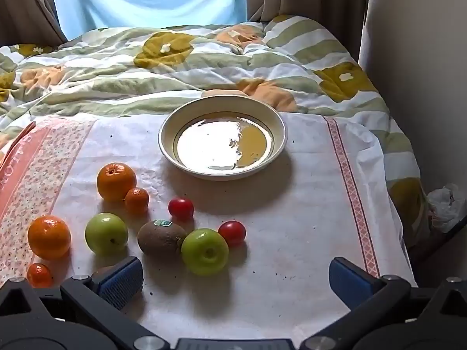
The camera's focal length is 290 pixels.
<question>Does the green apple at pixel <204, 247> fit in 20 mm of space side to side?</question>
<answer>no</answer>
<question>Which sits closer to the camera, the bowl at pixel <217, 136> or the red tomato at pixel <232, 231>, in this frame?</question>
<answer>the red tomato</answer>
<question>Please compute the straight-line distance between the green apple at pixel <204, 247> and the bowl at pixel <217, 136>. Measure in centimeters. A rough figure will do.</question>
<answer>~23 cm</answer>
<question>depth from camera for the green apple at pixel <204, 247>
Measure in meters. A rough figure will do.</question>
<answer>~0.31 m</answer>
